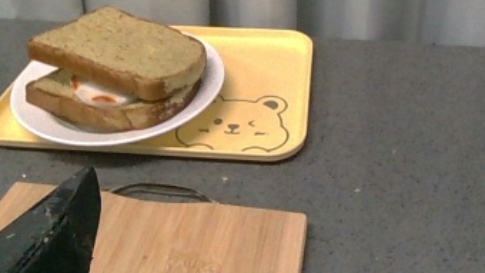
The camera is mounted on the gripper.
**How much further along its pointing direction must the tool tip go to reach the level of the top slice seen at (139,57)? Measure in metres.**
Something like 0.373 metres.

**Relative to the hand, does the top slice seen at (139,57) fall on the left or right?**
It's left for the top slice seen at (139,57).

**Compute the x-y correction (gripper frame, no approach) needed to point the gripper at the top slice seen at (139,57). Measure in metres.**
You'd move 0.133 metres to the left and 0.194 metres down.

